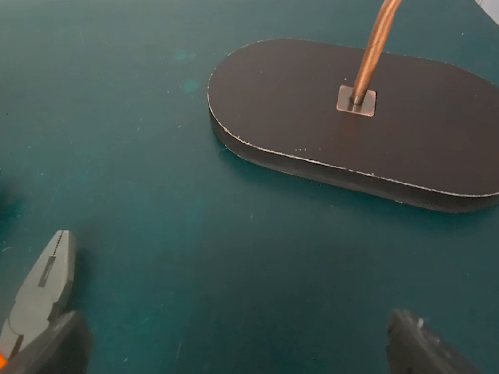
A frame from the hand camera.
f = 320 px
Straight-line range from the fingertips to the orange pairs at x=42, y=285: 12.0 centimeters.
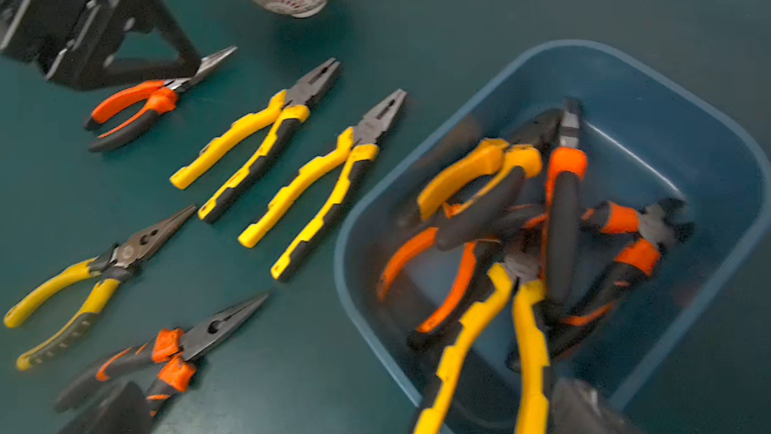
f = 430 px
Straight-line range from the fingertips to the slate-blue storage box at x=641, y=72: 31.1 centimeters.
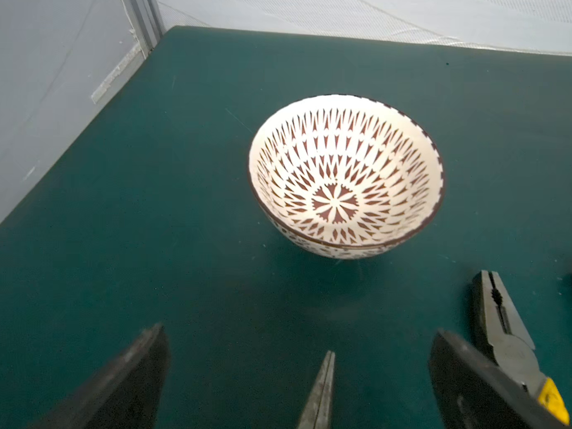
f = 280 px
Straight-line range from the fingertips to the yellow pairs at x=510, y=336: 12.2 centimeters.
